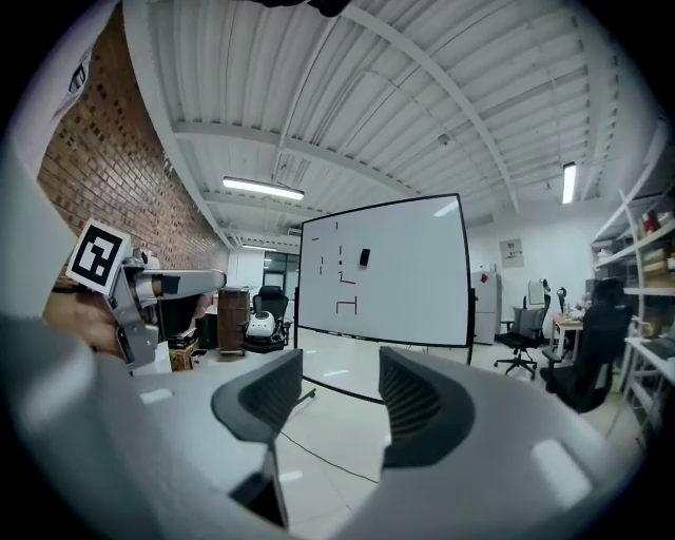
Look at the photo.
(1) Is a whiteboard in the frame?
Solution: Yes.
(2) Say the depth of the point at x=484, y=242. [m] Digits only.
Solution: 3.19
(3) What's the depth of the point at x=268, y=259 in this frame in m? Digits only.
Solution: 4.30
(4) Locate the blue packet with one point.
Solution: Not found.
